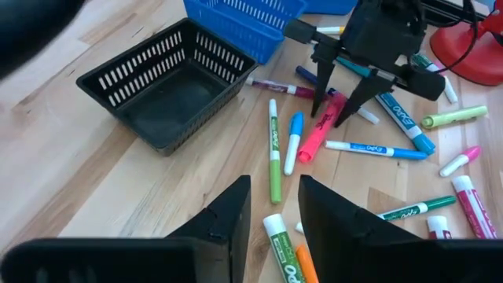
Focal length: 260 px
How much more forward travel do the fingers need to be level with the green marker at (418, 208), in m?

0.145 metres more.

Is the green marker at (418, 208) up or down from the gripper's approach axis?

For pointing at the green marker at (418, 208), the required vertical shift in the gripper's own frame is down.

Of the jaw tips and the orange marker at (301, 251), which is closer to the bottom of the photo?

The orange marker at (301, 251) is nearer the bottom of the photo than the jaw tips.

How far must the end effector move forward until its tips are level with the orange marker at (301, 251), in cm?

9.2 centimetres.

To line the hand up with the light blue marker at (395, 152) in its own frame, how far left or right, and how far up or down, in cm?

The sideways and vertical offset from the gripper's axis to the light blue marker at (395, 152) is 16.8 centimetres to the right and 6.3 centimetres down.

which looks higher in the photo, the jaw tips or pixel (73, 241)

In the photo, the jaw tips appear higher than pixel (73, 241).

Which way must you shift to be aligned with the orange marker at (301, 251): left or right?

Right, no doubt.

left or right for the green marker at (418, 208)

I'm going with right.

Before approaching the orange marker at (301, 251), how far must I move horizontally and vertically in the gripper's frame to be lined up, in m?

Aligning the claw with the orange marker at (301, 251) in gripper coordinates takes 0.035 metres to the right and 0.120 metres down.

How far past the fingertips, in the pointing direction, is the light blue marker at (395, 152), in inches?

7.8 inches.

